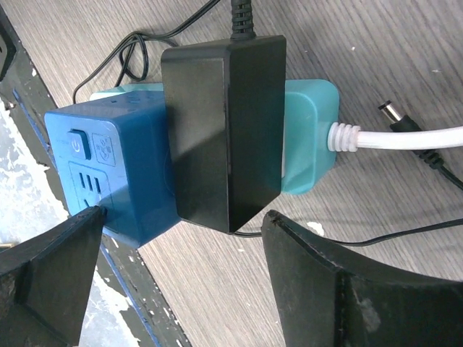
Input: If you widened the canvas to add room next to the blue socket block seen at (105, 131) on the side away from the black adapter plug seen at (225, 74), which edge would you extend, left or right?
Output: left
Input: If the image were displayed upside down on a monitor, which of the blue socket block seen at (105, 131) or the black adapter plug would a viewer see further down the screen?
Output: the black adapter plug
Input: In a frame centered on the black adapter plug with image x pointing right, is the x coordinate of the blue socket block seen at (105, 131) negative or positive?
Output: negative
